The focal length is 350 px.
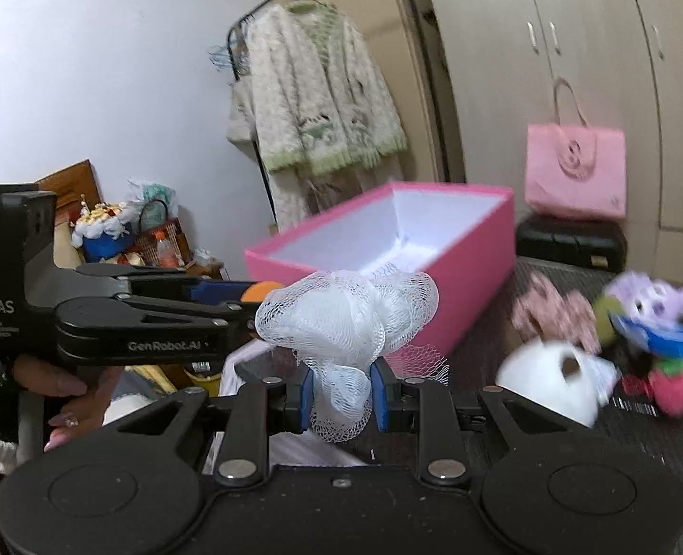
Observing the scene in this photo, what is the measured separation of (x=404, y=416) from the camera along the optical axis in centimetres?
9.4

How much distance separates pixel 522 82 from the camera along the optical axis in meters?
0.876

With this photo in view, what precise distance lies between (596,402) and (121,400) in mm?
891

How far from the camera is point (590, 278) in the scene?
385 mm

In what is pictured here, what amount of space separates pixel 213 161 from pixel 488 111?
1179mm

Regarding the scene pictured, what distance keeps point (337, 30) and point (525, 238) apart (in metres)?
0.961

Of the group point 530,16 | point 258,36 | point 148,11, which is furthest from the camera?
point 148,11

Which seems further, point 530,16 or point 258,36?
point 258,36

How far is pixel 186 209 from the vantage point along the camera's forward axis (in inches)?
57.38

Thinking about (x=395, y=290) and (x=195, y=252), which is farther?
(x=195, y=252)

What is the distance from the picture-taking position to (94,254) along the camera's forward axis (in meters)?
1.052

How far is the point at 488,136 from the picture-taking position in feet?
3.395

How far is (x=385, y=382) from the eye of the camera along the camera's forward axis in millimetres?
105

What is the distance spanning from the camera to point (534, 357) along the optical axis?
0.209m

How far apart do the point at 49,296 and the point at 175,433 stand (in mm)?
143

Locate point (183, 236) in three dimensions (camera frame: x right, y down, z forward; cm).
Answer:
(-59.3, -15.7, 124.0)

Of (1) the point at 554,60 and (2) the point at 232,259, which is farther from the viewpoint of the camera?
(2) the point at 232,259

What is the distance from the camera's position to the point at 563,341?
0.870 feet

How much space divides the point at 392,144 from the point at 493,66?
1.544ft

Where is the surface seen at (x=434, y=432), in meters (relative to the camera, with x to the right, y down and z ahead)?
(0.020, 0.033, 0.069)

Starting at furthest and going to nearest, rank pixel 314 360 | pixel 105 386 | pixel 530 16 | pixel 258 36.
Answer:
1. pixel 258 36
2. pixel 530 16
3. pixel 105 386
4. pixel 314 360

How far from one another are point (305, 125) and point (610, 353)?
104.3cm

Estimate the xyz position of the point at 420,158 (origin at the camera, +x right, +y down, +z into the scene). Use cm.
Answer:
(31.5, -47.5, 134.0)
